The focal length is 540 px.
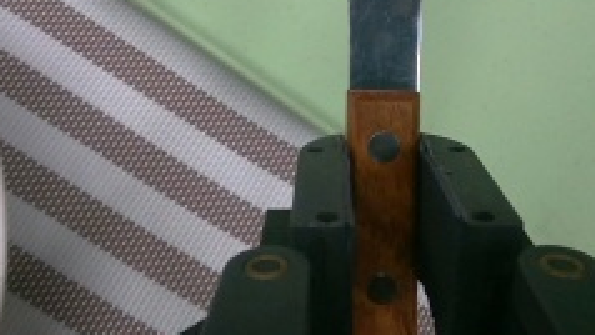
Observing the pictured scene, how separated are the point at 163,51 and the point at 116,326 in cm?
8.7

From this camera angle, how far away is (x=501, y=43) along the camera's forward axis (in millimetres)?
191

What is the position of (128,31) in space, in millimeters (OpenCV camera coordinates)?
(-55, -45, 182)

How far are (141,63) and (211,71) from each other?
0.89 inches

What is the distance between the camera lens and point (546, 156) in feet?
0.608

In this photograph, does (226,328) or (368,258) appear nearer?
(226,328)

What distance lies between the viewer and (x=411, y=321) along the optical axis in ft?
0.310

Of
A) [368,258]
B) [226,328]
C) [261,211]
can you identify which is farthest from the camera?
[261,211]

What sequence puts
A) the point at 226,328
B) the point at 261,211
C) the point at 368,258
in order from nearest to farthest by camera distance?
1. the point at 226,328
2. the point at 368,258
3. the point at 261,211

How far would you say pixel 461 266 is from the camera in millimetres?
72

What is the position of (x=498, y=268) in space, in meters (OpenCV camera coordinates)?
(0.027, 0.014, 0.072)

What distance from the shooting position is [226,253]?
0.566 ft

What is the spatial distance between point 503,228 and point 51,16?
0.164 meters

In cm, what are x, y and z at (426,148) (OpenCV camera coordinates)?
(2.2, -0.3, 9.3)

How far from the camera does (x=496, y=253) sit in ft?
0.233

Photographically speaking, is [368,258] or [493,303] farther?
[368,258]

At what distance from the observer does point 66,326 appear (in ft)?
0.549

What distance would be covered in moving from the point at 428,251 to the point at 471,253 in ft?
0.050

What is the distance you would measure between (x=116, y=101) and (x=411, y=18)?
0.387 ft

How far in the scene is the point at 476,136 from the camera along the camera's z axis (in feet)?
0.605

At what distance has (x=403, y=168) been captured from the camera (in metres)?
0.092

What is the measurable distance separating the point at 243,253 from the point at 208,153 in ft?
0.355

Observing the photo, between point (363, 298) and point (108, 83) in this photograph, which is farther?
point (108, 83)
